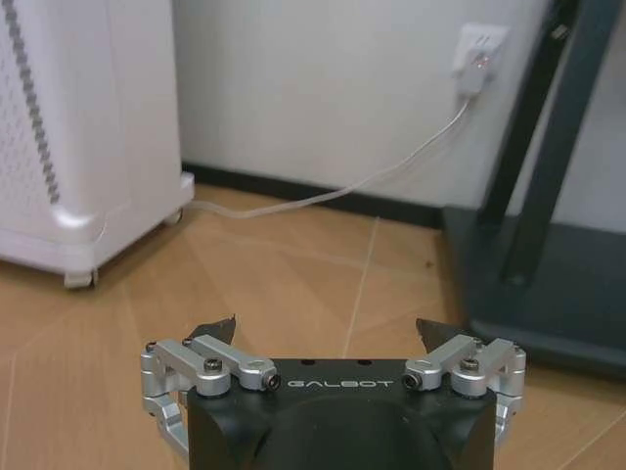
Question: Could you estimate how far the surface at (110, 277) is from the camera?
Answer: ~65.3 cm

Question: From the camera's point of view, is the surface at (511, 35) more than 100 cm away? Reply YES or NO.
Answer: NO

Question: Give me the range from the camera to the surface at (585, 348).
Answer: ~48.0 cm

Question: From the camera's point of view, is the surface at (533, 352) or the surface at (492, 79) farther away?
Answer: the surface at (492, 79)

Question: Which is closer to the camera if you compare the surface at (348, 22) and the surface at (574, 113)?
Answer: the surface at (574, 113)

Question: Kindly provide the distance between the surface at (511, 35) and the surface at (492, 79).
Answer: ~8.2 cm

